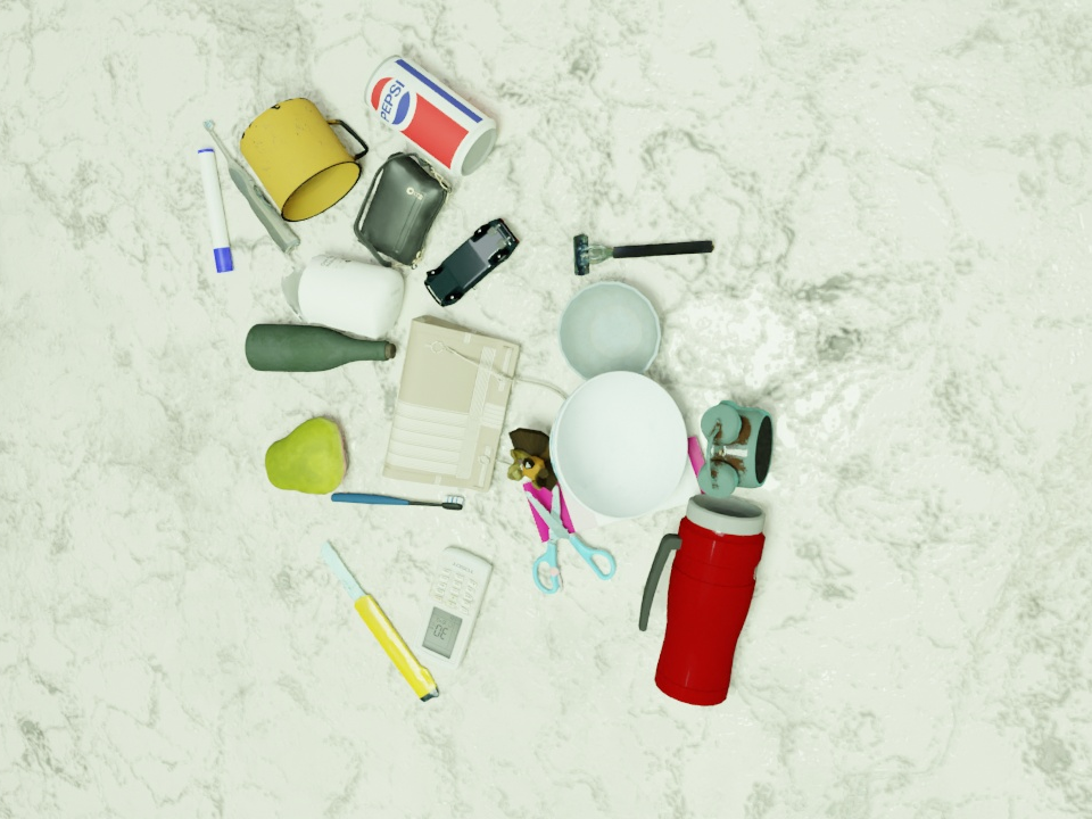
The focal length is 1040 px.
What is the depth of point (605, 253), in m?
1.043
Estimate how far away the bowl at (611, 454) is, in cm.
104.4
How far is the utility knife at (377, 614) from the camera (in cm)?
122.2
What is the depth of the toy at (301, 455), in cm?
120.6
